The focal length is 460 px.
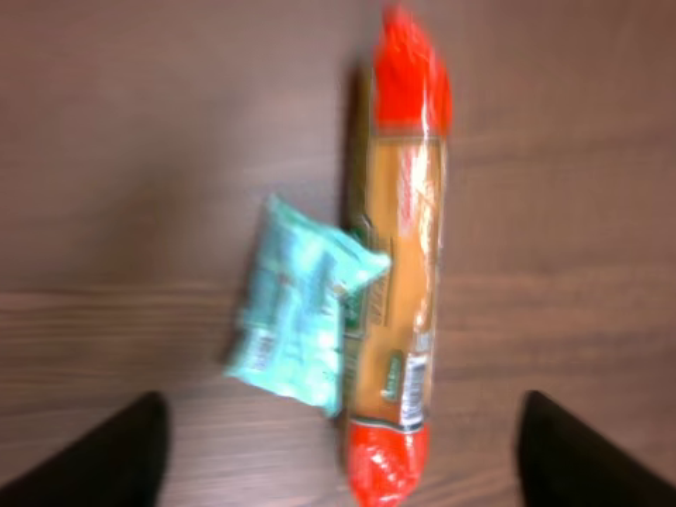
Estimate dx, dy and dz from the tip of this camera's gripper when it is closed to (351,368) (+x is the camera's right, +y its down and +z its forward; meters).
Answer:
(0.010, 0.043, 0.212)

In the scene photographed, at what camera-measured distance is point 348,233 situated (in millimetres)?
328

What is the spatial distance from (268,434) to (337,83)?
0.861 feet

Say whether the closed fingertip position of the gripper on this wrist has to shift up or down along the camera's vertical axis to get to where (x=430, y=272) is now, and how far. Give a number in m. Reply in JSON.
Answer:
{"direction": "up", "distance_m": 0.022}

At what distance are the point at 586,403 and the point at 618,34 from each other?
1.036 feet

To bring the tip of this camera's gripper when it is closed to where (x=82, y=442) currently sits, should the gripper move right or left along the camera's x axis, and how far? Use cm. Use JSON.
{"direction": "left", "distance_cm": 3.9}

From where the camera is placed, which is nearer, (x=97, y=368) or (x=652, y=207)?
(x=97, y=368)

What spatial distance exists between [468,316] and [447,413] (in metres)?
0.08

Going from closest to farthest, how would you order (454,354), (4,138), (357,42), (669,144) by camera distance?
(4,138) < (357,42) < (454,354) < (669,144)

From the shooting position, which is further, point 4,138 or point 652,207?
point 652,207

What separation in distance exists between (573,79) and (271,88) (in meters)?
0.25

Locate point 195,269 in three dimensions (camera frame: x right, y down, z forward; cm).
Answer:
(-10.0, 1.1, 31.8)

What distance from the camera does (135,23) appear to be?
29.7 centimetres

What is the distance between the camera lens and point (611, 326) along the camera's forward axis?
15.76 inches

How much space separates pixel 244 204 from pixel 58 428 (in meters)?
0.20

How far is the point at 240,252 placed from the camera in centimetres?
32.4

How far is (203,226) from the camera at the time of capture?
31.7 cm

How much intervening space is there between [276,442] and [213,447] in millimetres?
46

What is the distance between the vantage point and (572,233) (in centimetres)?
38.4

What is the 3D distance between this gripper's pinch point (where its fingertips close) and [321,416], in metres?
0.27

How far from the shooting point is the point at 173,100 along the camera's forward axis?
30.6 centimetres

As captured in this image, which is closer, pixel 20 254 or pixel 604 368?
pixel 20 254

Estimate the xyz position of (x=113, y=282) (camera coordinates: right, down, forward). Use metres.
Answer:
(-0.152, 0.020, 0.307)

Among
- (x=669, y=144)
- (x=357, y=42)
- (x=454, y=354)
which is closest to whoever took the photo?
(x=357, y=42)

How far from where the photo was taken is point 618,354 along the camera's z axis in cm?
40.4

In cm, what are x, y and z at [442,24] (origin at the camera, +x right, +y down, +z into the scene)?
(7.9, -17.3, 34.4)

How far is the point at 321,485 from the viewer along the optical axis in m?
0.35
